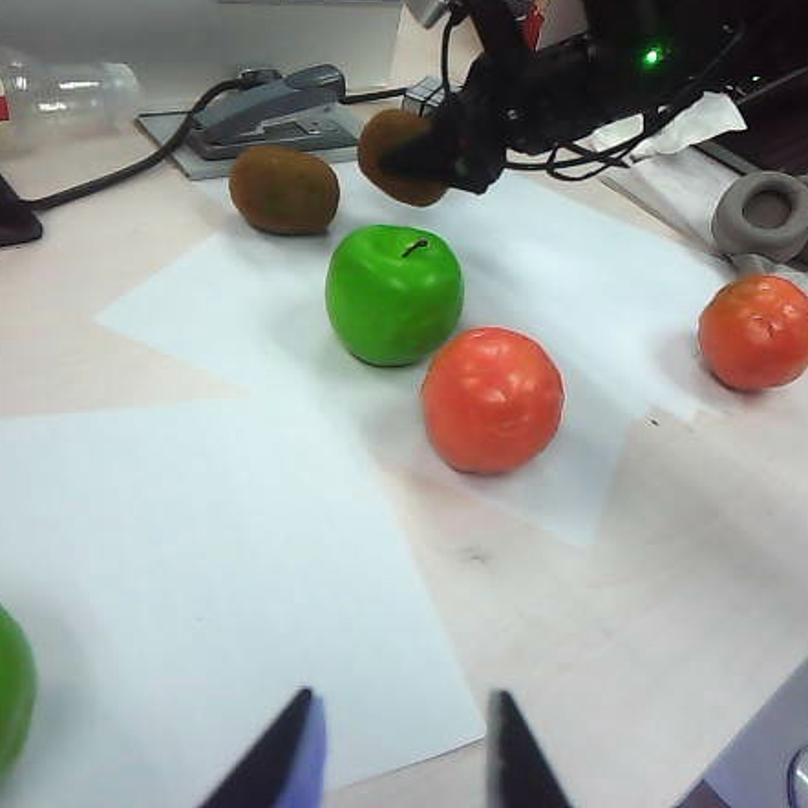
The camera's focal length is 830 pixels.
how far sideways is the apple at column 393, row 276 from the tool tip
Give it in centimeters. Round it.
4 cm left
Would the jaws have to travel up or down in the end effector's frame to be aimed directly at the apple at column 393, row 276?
down
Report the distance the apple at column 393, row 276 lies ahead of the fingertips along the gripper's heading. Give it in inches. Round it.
14 in
